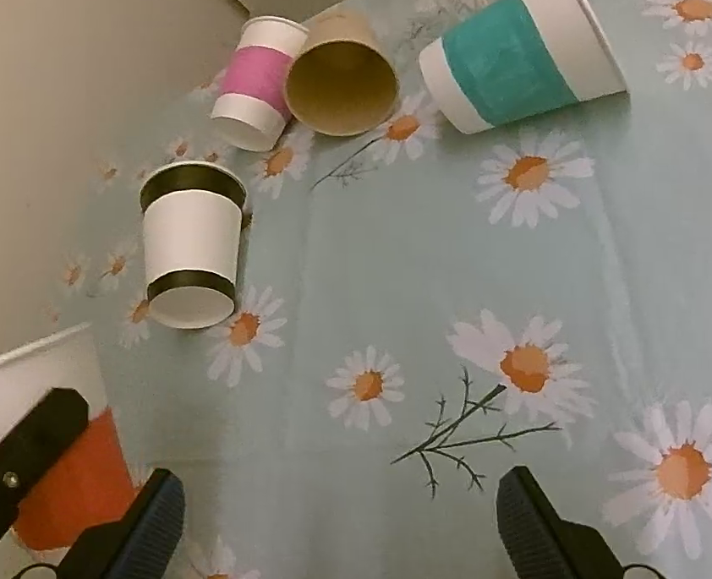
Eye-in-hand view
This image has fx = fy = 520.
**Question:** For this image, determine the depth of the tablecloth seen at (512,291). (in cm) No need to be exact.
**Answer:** From the lens, the tablecloth seen at (512,291) is about 22cm away.

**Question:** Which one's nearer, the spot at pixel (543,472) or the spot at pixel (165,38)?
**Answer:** Comparing the spot at pixel (543,472) with the spot at pixel (165,38), the nearer to the camera is the spot at pixel (543,472).

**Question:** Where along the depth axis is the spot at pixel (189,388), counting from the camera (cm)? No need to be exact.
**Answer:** The distance between the lens and the spot at pixel (189,388) is 31cm.

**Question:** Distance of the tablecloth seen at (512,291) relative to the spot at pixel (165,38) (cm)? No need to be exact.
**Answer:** From the spot at pixel (165,38) to the tablecloth seen at (512,291) it is 132cm.

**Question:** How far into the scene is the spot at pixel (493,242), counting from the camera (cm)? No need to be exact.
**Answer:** From where the picture was taken, the spot at pixel (493,242) is about 23cm away.

